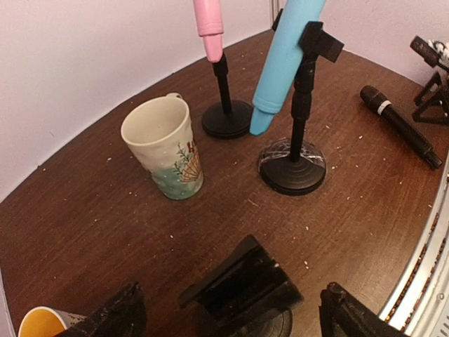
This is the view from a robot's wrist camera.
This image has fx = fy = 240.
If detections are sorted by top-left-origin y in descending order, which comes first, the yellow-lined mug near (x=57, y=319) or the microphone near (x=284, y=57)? the yellow-lined mug
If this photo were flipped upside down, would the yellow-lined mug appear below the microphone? no
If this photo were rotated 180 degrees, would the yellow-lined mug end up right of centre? yes
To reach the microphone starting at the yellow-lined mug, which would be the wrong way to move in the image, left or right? left
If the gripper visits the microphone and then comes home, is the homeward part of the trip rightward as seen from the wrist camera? no
